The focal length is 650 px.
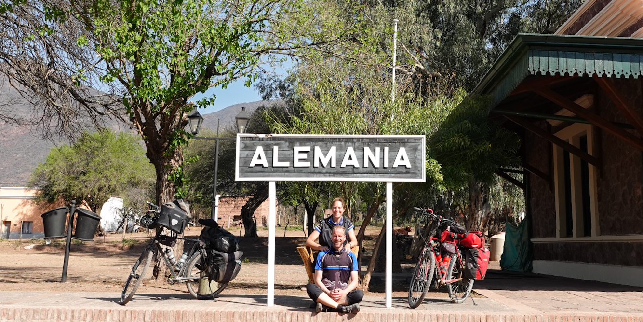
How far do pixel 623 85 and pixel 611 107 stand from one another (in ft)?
1.53

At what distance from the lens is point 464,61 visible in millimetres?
23696

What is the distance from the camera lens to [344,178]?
7700mm

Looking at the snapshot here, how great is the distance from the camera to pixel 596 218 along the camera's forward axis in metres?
12.3

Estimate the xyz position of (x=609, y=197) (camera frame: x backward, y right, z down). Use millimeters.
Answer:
(-11764, 5357, 674)

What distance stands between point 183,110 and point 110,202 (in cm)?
4570

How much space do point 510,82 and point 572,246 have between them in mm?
5730

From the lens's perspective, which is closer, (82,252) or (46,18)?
(46,18)

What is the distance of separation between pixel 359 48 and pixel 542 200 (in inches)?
255

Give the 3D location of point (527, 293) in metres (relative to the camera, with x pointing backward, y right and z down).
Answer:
(-9.84, 3.16, 2.03)

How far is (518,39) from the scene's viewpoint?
8528 mm

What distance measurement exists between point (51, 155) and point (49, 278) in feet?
109

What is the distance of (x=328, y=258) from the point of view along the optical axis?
719cm

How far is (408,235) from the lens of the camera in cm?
2426

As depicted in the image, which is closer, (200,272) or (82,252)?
(200,272)

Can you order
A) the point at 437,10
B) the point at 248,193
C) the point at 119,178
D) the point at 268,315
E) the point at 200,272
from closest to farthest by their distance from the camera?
the point at 268,315 < the point at 200,272 < the point at 437,10 < the point at 248,193 < the point at 119,178

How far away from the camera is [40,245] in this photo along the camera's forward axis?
33.4 meters

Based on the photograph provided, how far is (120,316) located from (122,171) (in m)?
37.5

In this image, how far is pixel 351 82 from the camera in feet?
45.1

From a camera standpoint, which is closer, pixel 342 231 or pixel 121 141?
pixel 342 231

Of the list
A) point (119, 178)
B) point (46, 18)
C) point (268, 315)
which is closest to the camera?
point (268, 315)

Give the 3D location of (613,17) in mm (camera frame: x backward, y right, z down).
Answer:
(-11396, 5268, -2595)

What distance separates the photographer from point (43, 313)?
23.8 feet
